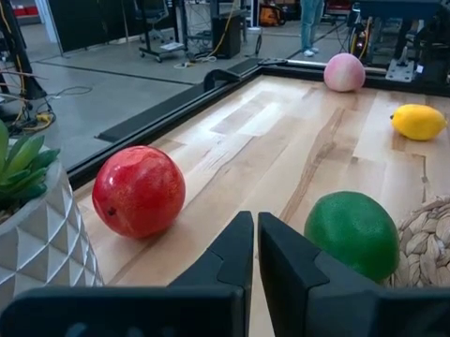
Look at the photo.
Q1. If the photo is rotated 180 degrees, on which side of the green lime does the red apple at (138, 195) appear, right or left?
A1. Right

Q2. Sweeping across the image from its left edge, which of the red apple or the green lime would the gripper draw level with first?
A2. The red apple

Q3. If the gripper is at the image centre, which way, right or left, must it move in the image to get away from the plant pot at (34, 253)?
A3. Right

